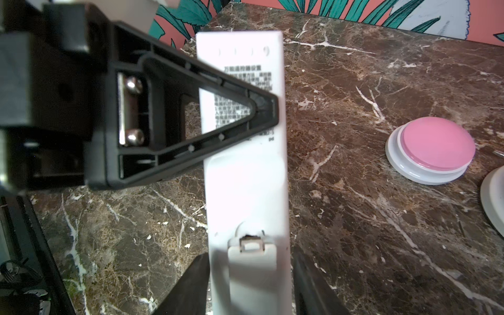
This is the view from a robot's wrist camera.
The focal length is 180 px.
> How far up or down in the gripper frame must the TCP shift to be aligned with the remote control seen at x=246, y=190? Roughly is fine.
up by 35 millimeters
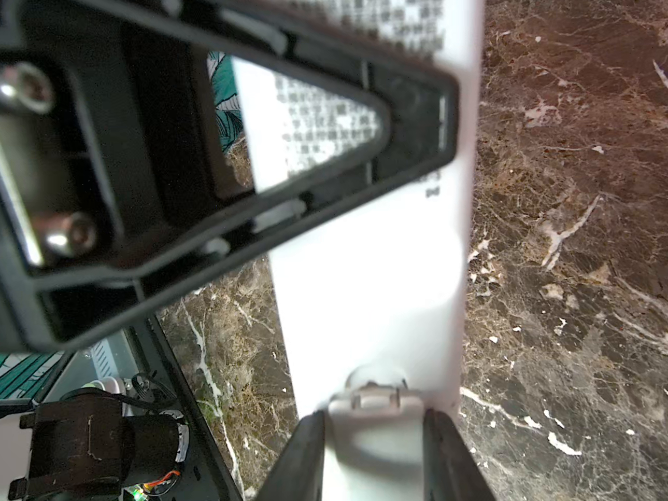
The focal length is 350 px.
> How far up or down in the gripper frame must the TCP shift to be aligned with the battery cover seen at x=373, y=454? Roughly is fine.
down by 5 millimeters
